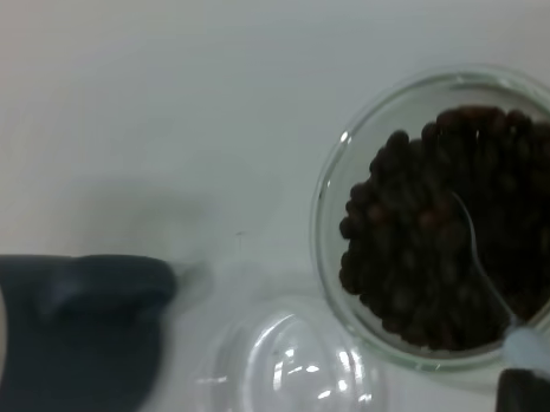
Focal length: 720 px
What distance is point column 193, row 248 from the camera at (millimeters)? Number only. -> 371
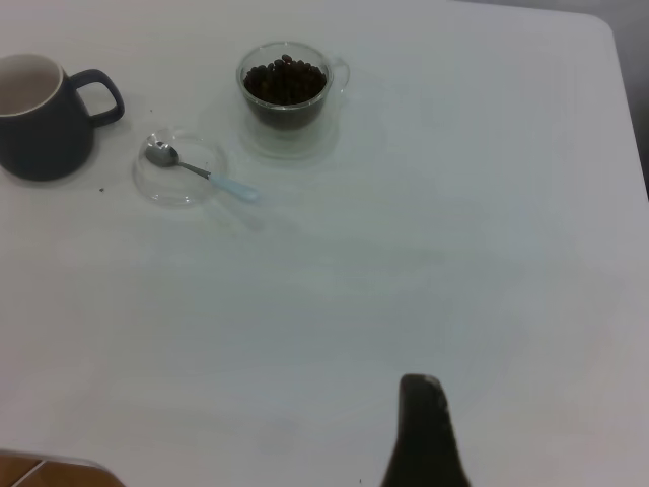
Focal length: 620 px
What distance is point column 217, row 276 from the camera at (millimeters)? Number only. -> 532
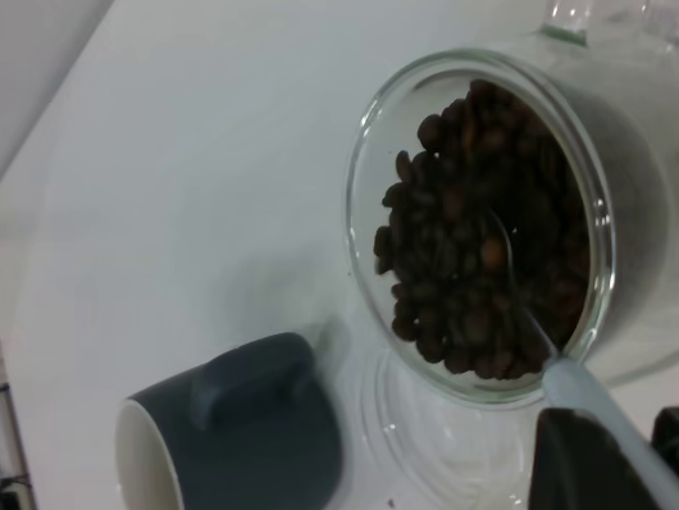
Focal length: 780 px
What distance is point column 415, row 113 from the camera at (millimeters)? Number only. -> 214
